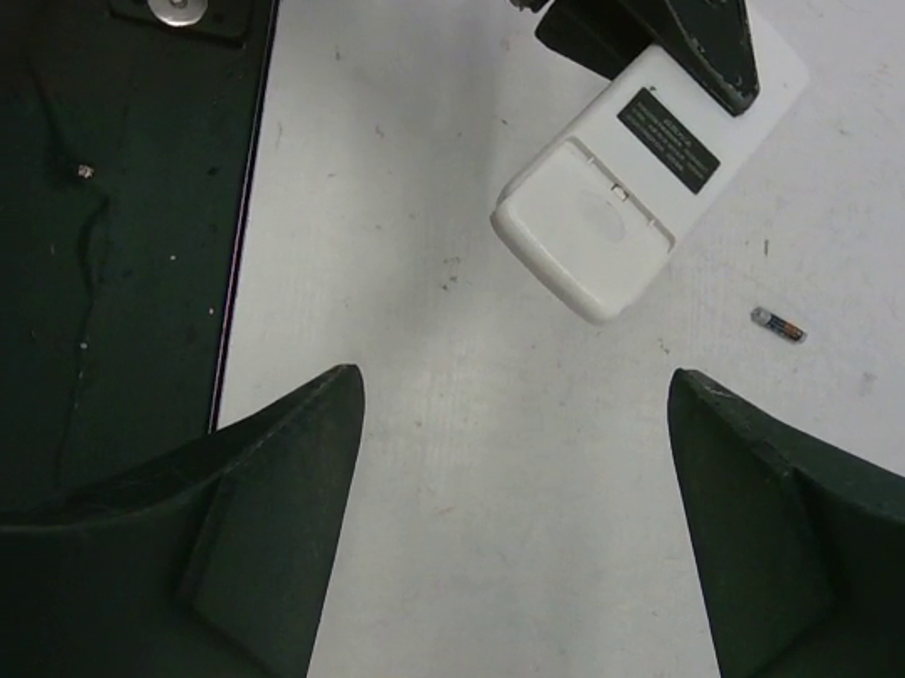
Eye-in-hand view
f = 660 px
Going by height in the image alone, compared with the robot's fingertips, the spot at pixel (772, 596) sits lower.
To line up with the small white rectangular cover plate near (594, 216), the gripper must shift right.
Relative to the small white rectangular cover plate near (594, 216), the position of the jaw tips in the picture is lower.
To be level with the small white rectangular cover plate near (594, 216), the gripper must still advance 73 millimeters.
